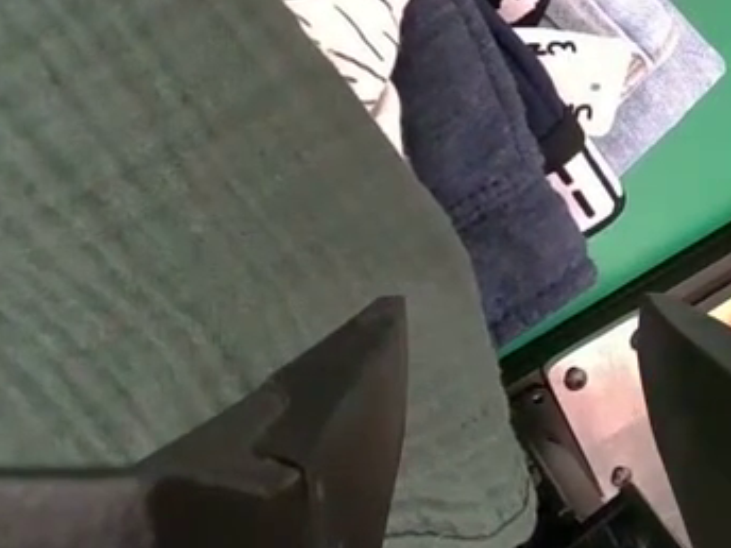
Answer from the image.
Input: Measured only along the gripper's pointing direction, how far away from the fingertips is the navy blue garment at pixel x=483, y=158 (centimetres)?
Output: 6.5 centimetres.
